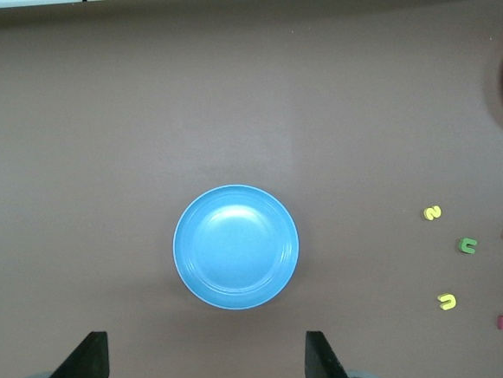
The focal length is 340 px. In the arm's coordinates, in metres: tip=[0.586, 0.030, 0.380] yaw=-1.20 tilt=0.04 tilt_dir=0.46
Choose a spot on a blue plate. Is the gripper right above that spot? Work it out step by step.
Blue plate: at (236, 242)
Where the gripper would land: (223, 239)
Offset right in the image ≈ 0.021 m
Offset up in the image ≈ -0.004 m
Image right, in the arm's axes = (cos(yaw), sin(yaw)) = (cos(-1.20), sin(-1.20)) = (0.362, -0.932)
Image up, in the arm's axes = (-sin(yaw), cos(yaw)) = (0.932, 0.362)
Move = offset right × image right + offset up × image up = 0.021 × (0.362, -0.932) + (-0.004) × (0.932, 0.362) = (0.004, -0.021) m
New position = tip + move = (0.586, 0.030) + (0.004, -0.021) = (0.590, 0.009) m
Distance to move = √(0.004² + (-0.021)²) = 0.021 m
Lined up (within 0.02 m)? 0.021 ≥ 0.02, so no
